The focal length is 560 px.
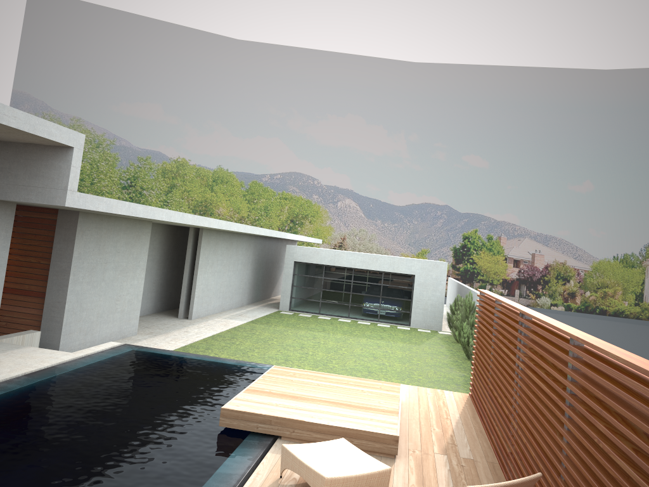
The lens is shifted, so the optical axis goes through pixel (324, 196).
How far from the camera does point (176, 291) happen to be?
802 inches

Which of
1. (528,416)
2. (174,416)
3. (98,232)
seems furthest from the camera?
(98,232)

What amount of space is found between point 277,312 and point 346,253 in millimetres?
3770

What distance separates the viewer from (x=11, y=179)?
875 cm

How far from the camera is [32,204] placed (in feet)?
32.7

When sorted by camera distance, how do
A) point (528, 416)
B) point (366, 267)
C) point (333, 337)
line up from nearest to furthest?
point (528, 416)
point (333, 337)
point (366, 267)

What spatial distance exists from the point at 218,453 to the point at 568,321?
129 ft

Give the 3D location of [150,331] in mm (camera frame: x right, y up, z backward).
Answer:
(-4729, -3664, -15226)

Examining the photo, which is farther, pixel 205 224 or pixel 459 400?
pixel 205 224

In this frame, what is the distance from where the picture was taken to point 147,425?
244 inches

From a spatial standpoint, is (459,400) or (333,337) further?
(333,337)

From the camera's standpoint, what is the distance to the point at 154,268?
18429 millimetres

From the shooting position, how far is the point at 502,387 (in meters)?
6.39

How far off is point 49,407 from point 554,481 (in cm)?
539

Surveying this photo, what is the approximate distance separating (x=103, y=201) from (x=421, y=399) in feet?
20.2

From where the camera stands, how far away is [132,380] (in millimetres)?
7968

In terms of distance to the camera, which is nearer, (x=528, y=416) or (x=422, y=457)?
(x=528, y=416)

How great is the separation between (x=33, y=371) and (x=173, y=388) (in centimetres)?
202

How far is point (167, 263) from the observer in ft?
63.5

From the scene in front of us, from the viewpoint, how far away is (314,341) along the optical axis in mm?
16652

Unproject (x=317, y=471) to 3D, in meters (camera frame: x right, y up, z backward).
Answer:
(-0.06, -2.31, -4.70)

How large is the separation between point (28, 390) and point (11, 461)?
226 cm

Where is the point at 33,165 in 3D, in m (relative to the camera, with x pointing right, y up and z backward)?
(-4.52, 0.48, -8.72)
